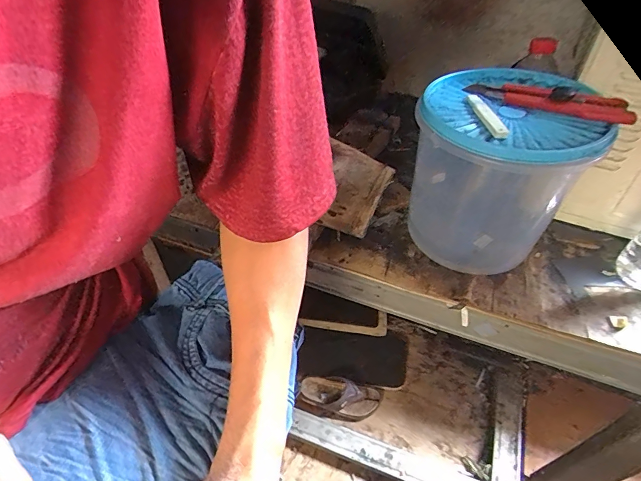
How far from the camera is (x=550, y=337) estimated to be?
1.529ft

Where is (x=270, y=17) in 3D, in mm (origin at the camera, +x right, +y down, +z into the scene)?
(-27, -122, 211)

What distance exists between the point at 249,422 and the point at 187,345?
0.350ft

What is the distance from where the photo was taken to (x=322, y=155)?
0.295m

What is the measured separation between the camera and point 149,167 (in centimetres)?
23.7

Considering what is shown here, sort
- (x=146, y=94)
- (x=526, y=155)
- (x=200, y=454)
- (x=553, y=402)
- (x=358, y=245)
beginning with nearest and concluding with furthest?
1. (x=146, y=94)
2. (x=200, y=454)
3. (x=526, y=155)
4. (x=358, y=245)
5. (x=553, y=402)

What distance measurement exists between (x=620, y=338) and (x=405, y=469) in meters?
0.796

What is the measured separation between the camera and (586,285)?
19.44 inches

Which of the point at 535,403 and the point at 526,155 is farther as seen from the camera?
the point at 535,403

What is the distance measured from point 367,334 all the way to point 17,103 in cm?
122.8

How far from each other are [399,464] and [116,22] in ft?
3.833

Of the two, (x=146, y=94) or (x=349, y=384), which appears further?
(x=349, y=384)

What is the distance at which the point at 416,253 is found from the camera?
0.531m

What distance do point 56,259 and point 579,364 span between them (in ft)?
1.851

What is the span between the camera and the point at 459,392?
1.207 meters

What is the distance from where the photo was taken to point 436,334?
133.1cm

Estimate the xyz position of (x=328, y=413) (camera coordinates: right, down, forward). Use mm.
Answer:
(24, 515, 1154)

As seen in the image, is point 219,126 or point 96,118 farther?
point 219,126

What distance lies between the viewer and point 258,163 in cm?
27.9

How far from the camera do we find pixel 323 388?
1.193 meters

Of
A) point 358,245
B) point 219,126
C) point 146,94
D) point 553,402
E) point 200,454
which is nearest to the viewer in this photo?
point 146,94

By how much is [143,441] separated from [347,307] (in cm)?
105.3

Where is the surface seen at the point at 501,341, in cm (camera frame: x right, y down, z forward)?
(23.9, 13.4, 51.0)
